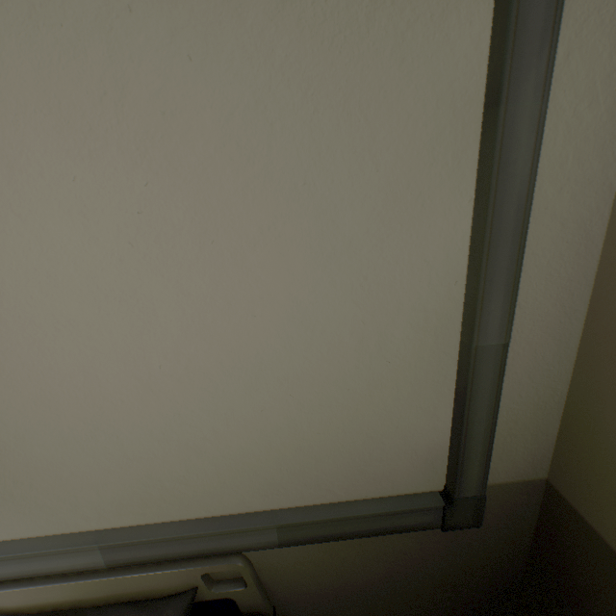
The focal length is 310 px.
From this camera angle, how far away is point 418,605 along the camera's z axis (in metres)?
1.13

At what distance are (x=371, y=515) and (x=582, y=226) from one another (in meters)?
0.94

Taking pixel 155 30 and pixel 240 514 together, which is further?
pixel 240 514

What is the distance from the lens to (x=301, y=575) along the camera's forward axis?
1034 mm

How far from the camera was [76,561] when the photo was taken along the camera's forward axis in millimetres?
879

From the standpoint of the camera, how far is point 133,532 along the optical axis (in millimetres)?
892

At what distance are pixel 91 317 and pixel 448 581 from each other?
1.44 metres

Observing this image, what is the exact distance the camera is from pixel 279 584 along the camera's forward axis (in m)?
1.04

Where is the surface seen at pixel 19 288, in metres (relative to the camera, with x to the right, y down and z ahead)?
(-0.63, -0.04, 0.67)

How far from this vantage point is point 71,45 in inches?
21.5

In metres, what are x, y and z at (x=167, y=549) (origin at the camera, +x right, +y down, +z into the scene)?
(-0.40, 0.70, 0.89)

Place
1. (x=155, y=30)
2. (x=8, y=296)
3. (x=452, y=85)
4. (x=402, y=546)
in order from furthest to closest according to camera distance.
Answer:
(x=402, y=546)
(x=8, y=296)
(x=452, y=85)
(x=155, y=30)

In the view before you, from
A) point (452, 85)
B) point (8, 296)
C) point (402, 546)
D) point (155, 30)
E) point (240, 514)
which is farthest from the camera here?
point (402, 546)

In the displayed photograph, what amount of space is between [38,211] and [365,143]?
68 centimetres

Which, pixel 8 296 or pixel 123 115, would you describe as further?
pixel 8 296

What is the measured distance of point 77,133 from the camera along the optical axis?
1.93 feet

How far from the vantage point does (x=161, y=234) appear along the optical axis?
0.66 metres

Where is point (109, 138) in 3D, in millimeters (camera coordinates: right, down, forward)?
(-383, -328, 594)

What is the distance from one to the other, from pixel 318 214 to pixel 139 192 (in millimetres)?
370

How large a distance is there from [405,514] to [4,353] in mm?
1133

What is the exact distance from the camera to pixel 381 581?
107cm

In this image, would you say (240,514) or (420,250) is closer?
(420,250)

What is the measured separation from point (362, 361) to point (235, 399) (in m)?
0.34
